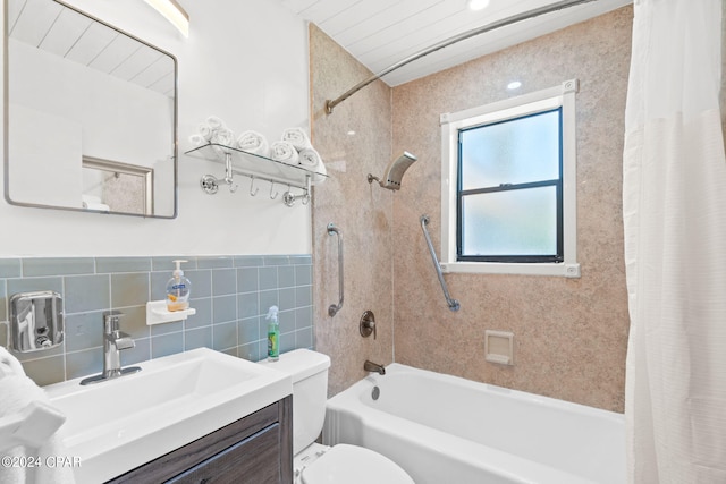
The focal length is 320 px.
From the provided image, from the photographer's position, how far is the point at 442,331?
225cm

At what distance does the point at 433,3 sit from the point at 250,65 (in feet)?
3.20

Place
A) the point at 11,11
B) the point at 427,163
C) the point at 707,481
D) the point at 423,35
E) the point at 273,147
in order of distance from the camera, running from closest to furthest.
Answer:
the point at 707,481 → the point at 11,11 → the point at 273,147 → the point at 423,35 → the point at 427,163

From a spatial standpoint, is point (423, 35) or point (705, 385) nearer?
point (705, 385)

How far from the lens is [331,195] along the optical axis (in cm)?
190

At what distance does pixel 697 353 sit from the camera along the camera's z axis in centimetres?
71

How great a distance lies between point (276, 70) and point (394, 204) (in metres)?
1.25

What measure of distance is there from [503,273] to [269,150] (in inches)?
61.4

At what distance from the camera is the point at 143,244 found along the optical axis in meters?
1.12

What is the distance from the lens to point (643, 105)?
85 centimetres

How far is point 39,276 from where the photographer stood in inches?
35.4

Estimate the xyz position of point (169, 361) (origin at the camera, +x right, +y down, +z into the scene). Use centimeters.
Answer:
(-67, 41, 112)

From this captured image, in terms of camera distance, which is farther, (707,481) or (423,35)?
(423,35)

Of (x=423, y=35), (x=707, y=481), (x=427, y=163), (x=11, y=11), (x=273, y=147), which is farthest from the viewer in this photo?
(x=427, y=163)

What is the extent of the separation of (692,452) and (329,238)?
1.57m

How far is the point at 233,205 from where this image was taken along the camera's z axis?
1397mm

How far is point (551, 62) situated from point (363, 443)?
7.59 feet

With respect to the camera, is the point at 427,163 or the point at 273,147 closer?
the point at 273,147

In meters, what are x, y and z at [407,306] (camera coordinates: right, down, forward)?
(0.34, 0.49, 2.42)

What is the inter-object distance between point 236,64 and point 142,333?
1166mm

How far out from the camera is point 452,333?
221 cm

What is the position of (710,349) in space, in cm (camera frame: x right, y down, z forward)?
(75, 23, 70)

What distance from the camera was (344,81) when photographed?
2.04 meters
